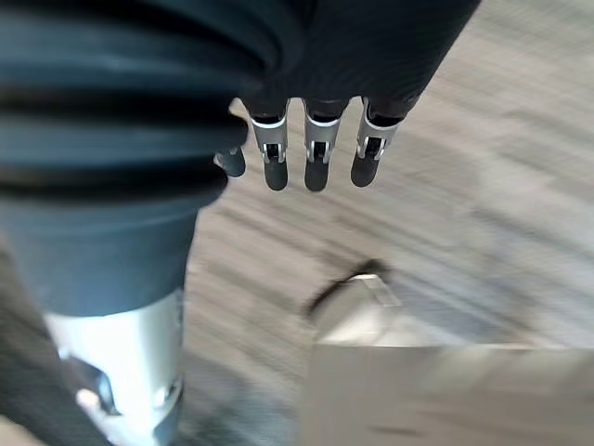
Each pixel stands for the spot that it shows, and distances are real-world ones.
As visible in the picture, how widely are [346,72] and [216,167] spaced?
1.63 inches

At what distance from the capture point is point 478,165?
538 millimetres

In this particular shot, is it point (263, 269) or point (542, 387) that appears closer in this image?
point (542, 387)

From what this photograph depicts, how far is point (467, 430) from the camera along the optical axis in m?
0.166

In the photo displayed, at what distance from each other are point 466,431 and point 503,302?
45.3 centimetres

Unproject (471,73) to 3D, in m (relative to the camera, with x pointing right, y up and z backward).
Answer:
(0.360, 0.315, -0.550)

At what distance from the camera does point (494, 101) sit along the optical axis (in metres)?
0.543

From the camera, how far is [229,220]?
57.5 centimetres

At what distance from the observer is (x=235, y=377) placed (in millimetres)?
557

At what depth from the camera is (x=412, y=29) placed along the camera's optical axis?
0.059 m

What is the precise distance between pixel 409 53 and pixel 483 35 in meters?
0.701

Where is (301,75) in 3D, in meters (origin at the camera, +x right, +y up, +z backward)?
(0.003, 0.040, -0.071)

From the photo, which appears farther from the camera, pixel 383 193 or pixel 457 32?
pixel 383 193

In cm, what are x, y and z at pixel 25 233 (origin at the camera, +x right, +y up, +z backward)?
(-4.5, 0.0, -4.7)

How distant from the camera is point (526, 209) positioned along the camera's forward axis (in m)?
0.522

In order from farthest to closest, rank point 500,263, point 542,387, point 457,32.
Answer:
1. point 500,263
2. point 542,387
3. point 457,32

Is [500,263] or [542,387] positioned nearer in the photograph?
[542,387]

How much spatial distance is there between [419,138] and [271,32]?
586 millimetres

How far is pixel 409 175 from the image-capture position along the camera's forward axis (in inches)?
21.64

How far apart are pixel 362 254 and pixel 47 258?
0.530 m

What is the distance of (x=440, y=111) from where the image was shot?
55.4cm

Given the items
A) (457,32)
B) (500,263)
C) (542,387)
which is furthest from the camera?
(500,263)

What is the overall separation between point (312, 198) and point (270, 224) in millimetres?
99
